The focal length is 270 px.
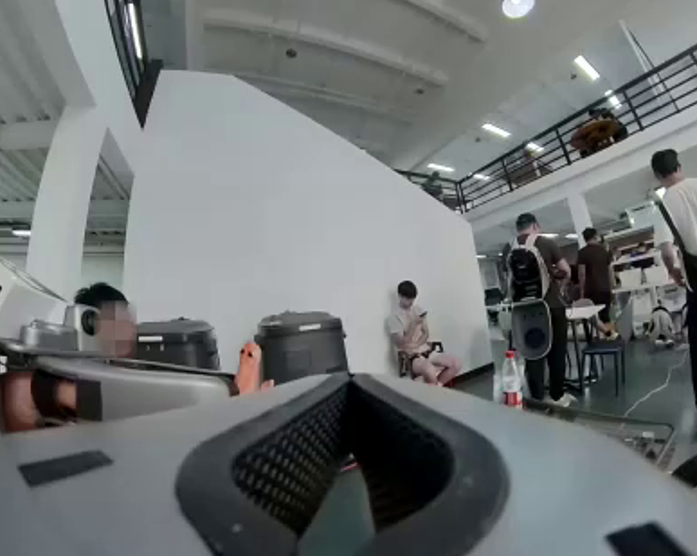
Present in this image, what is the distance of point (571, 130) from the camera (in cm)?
341.5

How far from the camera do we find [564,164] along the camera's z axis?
3713 millimetres

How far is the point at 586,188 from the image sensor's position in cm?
318.2

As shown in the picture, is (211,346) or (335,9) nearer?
(211,346)

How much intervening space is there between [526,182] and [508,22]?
3.234m

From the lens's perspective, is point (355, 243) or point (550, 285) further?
point (355, 243)

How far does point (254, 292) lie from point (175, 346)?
0.930 metres

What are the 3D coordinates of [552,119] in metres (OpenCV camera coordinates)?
(5.500, -4.080, 5.459)

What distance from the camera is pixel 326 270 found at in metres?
2.486

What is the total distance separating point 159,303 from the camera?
187.5cm

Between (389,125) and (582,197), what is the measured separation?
478.2 centimetres

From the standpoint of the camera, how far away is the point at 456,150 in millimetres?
6912

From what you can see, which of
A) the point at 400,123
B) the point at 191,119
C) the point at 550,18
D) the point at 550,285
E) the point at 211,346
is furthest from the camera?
the point at 400,123

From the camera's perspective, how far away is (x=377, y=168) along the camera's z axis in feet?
9.361

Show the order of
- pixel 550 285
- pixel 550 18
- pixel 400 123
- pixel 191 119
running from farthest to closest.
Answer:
pixel 400 123
pixel 550 18
pixel 191 119
pixel 550 285

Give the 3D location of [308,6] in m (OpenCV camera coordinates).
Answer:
(-0.695, -4.380, 3.121)

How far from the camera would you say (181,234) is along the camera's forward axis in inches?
78.00

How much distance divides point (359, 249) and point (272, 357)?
1.402 meters

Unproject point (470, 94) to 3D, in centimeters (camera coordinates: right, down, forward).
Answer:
(269.3, -394.0, 478.4)

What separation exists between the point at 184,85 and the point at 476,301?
4.099m

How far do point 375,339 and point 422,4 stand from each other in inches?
205.11

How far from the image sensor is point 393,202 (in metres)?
2.889

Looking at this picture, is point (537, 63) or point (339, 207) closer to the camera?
point (339, 207)
